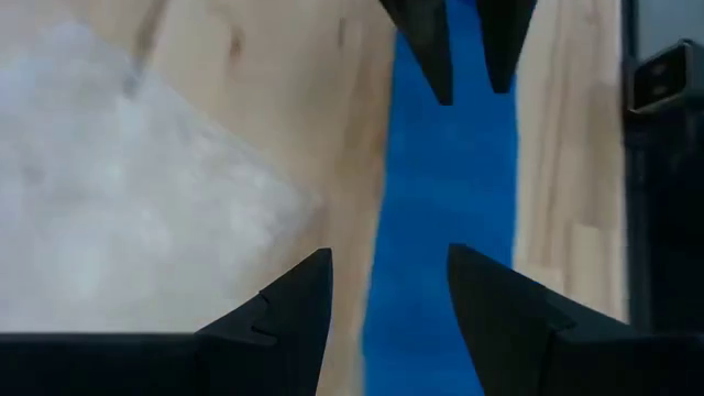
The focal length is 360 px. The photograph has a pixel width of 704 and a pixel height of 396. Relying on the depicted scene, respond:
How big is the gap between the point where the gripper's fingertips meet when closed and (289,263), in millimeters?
123

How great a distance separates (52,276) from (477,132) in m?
0.28

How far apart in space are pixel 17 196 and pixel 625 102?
43.2cm

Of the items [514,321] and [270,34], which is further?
[270,34]

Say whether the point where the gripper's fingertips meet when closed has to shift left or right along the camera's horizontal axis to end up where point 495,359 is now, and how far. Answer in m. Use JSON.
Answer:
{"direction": "right", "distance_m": 0.020}

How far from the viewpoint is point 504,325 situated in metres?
0.07

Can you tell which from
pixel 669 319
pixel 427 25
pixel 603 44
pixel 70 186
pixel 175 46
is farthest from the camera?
pixel 603 44

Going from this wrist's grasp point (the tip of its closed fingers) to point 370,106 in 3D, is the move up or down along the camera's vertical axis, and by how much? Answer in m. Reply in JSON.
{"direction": "up", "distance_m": 0.086}

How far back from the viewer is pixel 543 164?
271 mm

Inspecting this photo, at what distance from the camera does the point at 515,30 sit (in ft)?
0.60

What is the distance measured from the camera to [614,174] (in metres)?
0.28

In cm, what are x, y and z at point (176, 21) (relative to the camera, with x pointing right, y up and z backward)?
(-11.7, 11.8, -23.3)

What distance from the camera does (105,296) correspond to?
0.20 meters

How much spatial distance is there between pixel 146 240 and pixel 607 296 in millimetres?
317

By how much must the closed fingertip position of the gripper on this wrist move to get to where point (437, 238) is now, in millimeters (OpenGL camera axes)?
(46, -6, -131)

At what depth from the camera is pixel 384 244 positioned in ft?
0.77

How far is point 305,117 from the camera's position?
0.24m

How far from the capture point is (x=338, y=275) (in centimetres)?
22.5

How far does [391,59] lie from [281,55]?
7.9cm

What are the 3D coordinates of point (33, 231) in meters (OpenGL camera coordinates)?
(-0.177, -0.017, -0.194)

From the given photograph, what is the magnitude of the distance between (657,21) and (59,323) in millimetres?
515

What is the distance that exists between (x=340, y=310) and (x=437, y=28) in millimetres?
167

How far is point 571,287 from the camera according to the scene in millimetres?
256

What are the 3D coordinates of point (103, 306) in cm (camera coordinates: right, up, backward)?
(-13.9, -5.8, -19.5)

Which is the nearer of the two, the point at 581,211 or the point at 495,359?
the point at 495,359

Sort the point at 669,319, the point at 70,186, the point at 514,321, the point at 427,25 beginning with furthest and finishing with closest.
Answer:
the point at 669,319 > the point at 70,186 > the point at 427,25 > the point at 514,321

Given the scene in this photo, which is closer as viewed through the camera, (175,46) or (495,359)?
(495,359)
